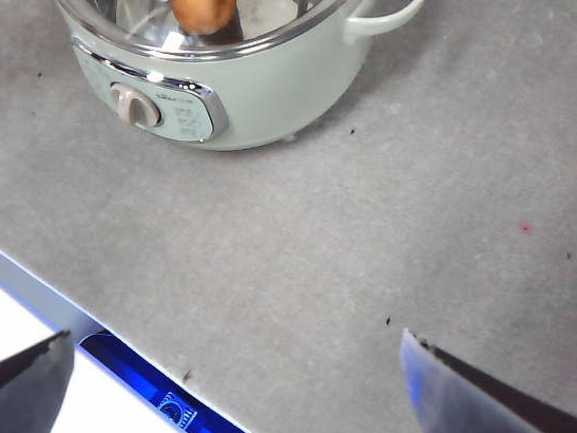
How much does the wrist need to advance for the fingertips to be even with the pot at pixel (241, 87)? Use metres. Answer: approx. 0.225 m
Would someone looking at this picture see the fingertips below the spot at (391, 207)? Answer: yes
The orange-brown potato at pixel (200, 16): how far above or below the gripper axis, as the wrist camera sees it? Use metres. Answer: up: 0.108 m
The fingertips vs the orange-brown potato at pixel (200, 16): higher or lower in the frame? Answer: lower
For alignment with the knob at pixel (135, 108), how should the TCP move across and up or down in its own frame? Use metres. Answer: left: 0.079 m, up: 0.045 m
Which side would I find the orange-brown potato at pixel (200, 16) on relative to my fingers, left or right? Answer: left
